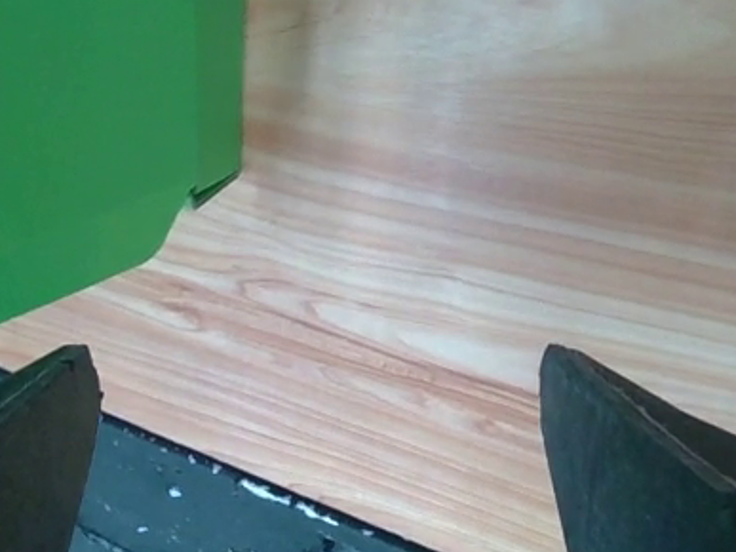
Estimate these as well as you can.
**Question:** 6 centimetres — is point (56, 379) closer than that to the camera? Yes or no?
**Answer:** No.

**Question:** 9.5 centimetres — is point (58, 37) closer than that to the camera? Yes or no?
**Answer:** No.

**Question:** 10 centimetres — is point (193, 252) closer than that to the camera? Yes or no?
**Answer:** No.

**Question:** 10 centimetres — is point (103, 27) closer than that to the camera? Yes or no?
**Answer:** No.

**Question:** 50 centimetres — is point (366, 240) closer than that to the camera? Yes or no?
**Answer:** Yes.

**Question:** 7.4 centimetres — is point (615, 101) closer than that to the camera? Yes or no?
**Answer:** No.

